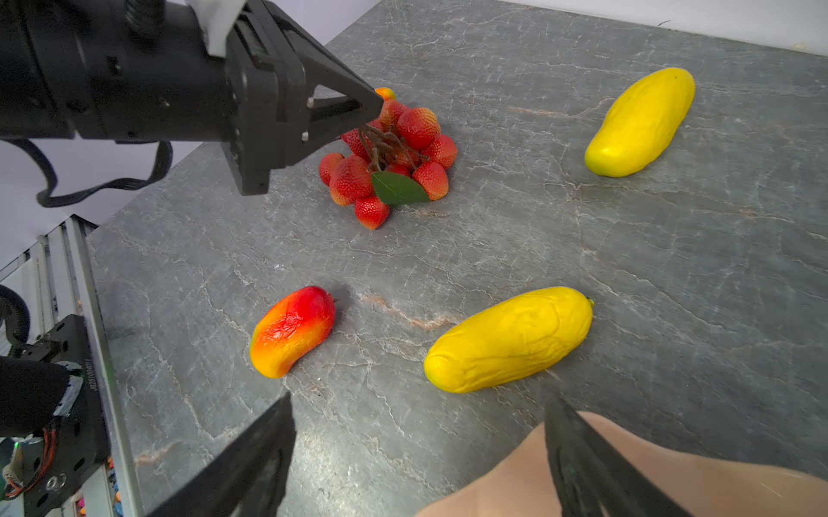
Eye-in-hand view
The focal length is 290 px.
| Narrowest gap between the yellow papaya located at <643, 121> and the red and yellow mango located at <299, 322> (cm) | 25 |
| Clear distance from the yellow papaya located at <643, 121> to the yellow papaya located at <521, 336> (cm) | 12 |
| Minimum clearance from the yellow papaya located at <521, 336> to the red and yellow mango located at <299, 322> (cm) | 10 |
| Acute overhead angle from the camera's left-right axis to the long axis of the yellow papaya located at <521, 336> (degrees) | 18 |
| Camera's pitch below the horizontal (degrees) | 59 |
